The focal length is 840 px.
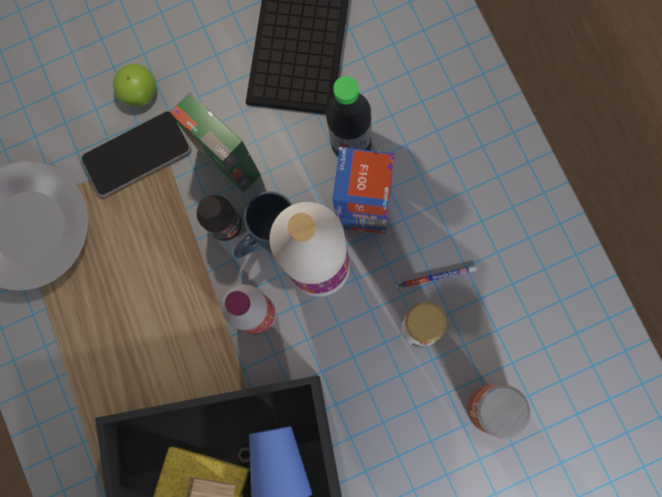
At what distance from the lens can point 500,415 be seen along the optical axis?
1050mm

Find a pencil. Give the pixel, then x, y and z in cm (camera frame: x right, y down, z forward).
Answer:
[438,276], at (15.2, 3.9, 119.6)

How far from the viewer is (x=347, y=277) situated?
3.922 ft

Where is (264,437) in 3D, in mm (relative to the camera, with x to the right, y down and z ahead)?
(-88, 249, 1107)

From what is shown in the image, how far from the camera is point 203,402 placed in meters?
1.116

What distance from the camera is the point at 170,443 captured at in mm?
1181

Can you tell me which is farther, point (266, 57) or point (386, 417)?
point (266, 57)

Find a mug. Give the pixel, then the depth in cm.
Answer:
(261, 220), 122.6 cm

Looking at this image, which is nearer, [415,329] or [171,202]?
[415,329]

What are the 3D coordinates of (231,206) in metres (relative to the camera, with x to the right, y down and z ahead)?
(-0.136, -0.057, 1.151)

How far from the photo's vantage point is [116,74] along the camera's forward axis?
4.024 feet

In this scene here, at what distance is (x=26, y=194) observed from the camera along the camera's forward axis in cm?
124.8

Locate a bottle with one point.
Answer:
[348, 117]

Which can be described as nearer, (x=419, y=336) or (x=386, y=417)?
(x=419, y=336)

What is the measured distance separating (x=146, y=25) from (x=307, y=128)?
298 millimetres

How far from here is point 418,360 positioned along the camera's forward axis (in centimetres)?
118.6

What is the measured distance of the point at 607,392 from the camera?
116.7 cm

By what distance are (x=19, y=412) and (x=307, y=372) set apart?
0.416 meters

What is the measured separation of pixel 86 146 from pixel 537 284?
693 millimetres

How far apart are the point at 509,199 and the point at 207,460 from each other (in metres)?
0.562
